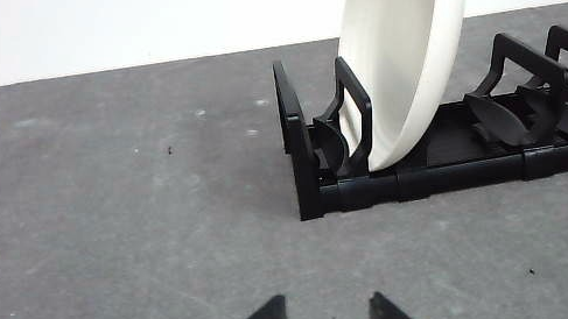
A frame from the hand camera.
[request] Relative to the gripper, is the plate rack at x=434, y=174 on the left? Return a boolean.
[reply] false
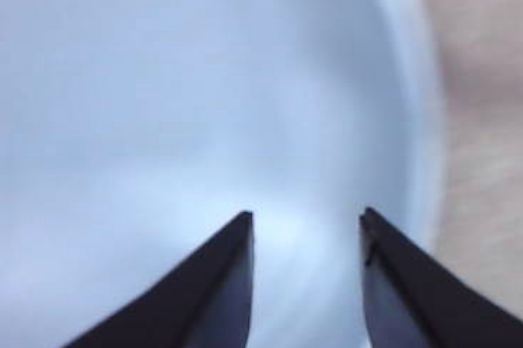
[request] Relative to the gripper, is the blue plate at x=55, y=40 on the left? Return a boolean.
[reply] true
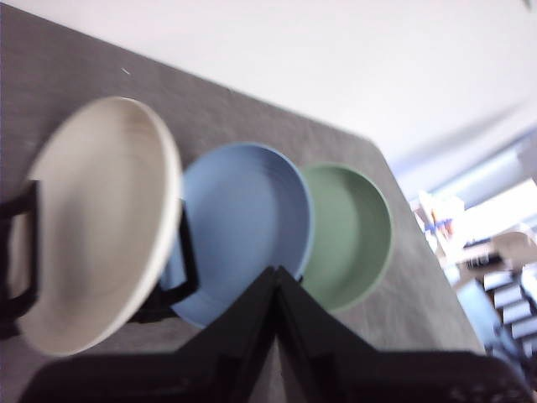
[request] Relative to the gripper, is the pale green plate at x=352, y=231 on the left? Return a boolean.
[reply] false
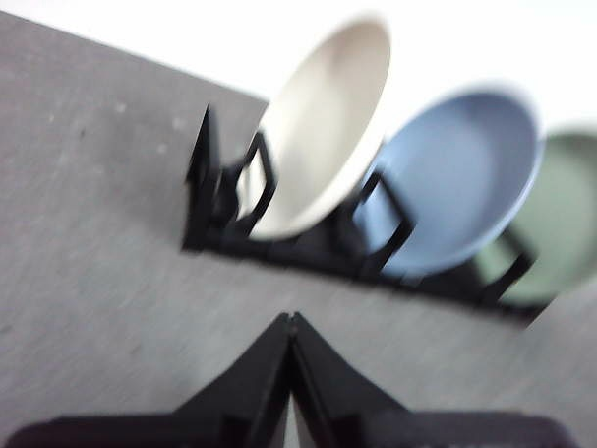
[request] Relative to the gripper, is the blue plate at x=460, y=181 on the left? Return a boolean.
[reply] false
